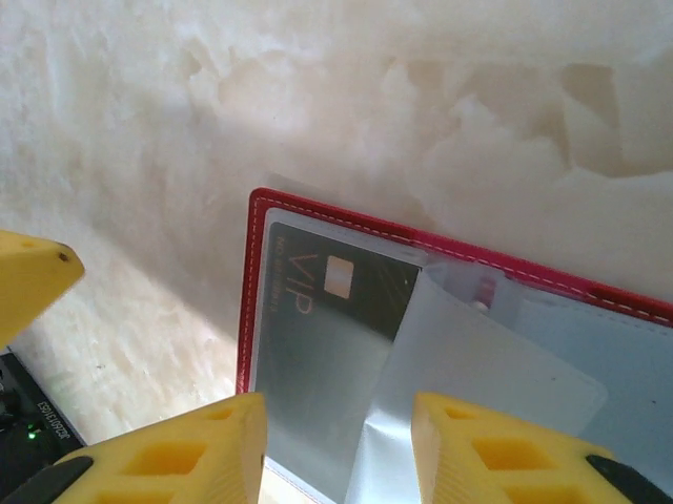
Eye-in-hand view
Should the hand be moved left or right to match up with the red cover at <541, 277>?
Right.
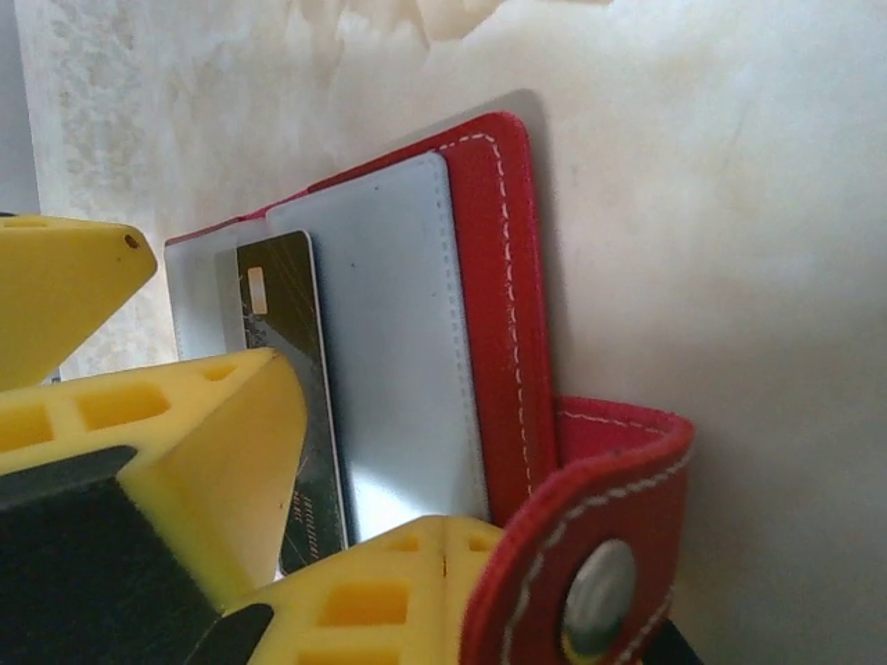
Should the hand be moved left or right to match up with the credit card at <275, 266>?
Left.
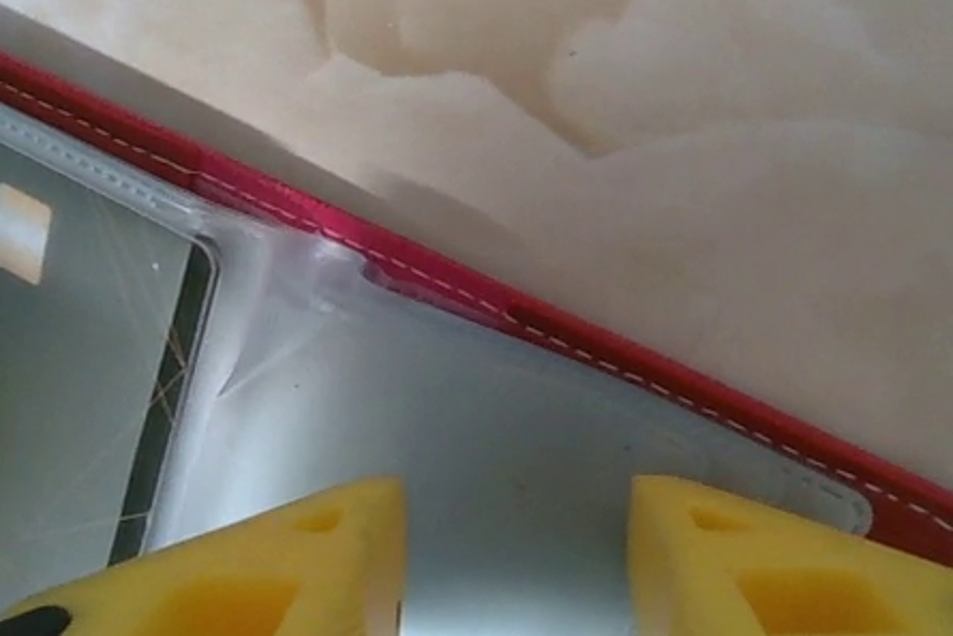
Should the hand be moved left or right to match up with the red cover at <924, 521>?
Right.
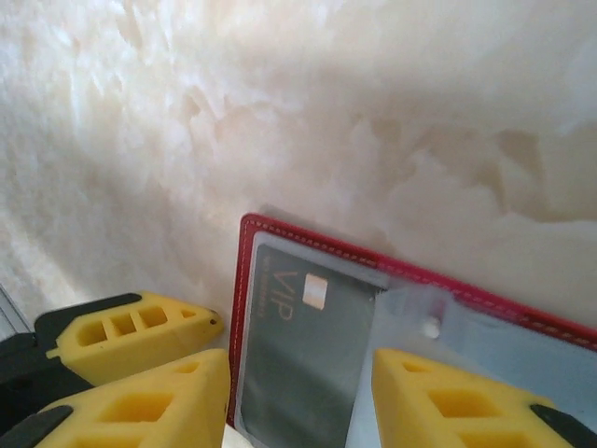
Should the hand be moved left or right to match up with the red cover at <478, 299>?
Right.
